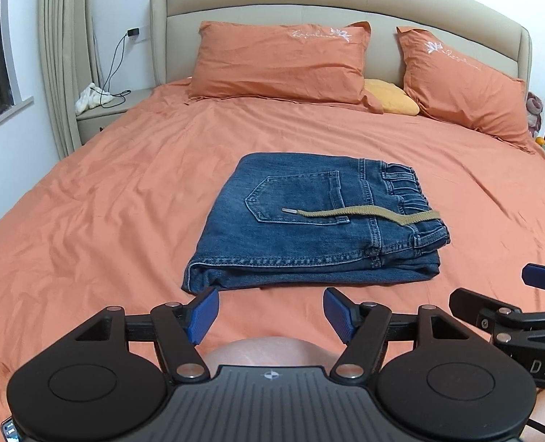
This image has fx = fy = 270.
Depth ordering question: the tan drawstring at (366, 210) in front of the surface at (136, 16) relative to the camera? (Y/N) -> Y
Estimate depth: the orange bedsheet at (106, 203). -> Approx. 40.6 cm
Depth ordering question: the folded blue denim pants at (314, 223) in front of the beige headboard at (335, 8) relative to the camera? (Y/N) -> Y
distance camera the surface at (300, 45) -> Approx. 80.0 cm
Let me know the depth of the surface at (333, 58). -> Approx. 78.6 cm
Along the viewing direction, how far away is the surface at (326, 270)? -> Approx. 28.4 cm
